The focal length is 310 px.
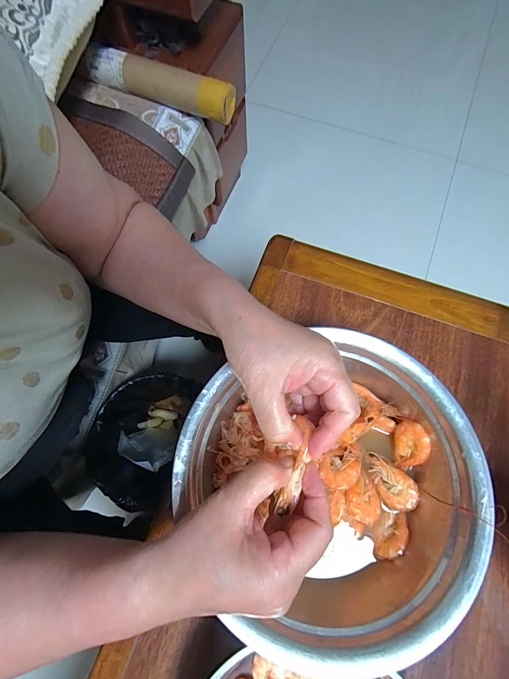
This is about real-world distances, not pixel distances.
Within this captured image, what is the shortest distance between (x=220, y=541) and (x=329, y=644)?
0.137 m

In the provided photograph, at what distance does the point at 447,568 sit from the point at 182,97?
747 millimetres

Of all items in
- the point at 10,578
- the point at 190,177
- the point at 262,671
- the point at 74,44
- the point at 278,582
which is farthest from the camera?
the point at 190,177

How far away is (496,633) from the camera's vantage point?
289mm

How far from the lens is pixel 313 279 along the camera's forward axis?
1.296ft

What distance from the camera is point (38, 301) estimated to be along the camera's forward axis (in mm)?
246

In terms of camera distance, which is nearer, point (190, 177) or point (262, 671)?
point (262, 671)

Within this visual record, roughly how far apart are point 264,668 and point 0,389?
0.317 metres

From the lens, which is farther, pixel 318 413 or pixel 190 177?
pixel 190 177

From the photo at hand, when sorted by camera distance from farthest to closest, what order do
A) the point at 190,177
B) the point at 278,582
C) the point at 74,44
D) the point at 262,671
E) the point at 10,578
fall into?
the point at 190,177, the point at 74,44, the point at 262,671, the point at 10,578, the point at 278,582

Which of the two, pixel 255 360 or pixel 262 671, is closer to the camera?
pixel 255 360

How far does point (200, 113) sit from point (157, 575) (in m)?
0.679

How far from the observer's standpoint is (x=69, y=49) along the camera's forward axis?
46.8 centimetres

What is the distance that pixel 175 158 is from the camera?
0.590 meters

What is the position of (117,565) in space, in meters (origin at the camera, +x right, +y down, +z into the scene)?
(-0.087, 0.144, 0.200)

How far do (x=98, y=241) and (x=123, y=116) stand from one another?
411 mm

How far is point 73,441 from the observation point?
554mm

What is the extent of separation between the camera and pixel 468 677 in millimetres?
279

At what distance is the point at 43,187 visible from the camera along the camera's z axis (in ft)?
0.724

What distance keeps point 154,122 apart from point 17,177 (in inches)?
18.87

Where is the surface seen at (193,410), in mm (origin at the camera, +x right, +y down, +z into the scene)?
(-53, 61, 270)

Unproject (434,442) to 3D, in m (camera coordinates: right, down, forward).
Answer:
(0.165, 0.095, 0.289)

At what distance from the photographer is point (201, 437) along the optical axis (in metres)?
0.275
